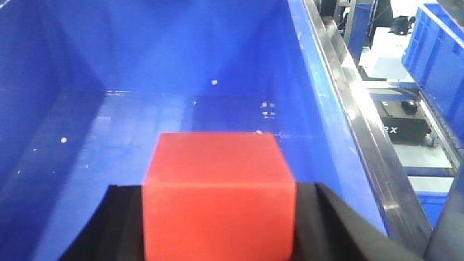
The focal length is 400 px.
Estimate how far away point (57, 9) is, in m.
0.524
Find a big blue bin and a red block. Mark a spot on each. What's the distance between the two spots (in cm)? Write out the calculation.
Big blue bin: at (79, 69), depth: about 57.4 cm
Red block: at (219, 189), depth: about 8.0 cm
Offset in the image plane: about 20.6 cm
Depth offset = 57.4 - 8.0 = 49.4 cm
Total distance = sqrt(offset in the image plane^2 + depth offset^2) = sqrt(20.6^2 + 49.4^2) = 53.5 cm
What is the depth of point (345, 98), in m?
0.539
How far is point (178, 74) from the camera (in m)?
0.573
